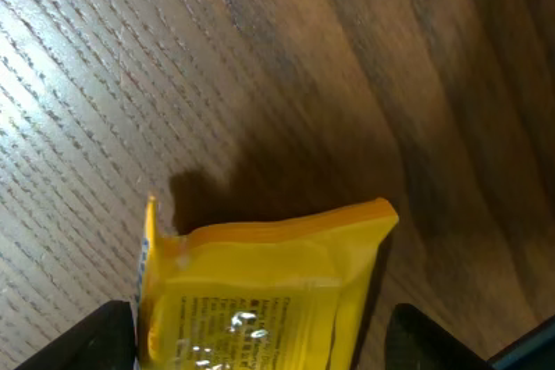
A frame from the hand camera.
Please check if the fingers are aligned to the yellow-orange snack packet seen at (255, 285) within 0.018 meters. Yes.
